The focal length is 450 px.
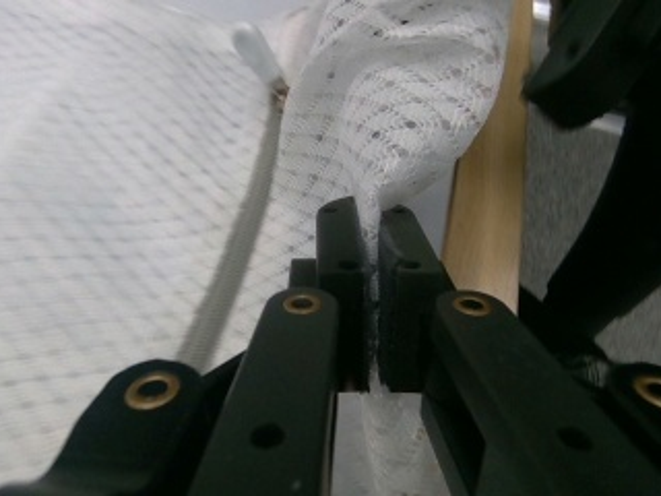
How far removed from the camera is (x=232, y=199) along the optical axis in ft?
0.561

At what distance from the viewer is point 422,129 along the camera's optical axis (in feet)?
0.344

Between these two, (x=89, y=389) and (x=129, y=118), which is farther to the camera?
(x=129, y=118)

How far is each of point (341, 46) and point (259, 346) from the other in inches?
3.53

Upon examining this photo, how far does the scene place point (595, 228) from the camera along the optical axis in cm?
30.6

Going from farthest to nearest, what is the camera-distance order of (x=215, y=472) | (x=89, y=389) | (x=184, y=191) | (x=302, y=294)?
(x=184, y=191) → (x=89, y=389) → (x=302, y=294) → (x=215, y=472)

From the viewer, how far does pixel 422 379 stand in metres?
0.084

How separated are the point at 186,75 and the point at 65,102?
49 millimetres

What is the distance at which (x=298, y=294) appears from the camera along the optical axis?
0.078 meters

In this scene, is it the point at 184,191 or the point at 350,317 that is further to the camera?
the point at 184,191

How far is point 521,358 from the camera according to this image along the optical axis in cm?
6.2

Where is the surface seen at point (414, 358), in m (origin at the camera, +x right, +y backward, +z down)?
(0.016, -0.085, 0.021)

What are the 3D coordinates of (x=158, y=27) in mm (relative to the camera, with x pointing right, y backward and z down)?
(-78, -202, -100)

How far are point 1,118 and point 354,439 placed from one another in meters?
0.175

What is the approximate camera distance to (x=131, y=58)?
0.626 feet

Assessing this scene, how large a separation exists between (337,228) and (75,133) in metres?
0.127

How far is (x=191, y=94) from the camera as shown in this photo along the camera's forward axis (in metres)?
0.190

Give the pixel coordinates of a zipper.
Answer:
(234, 269)
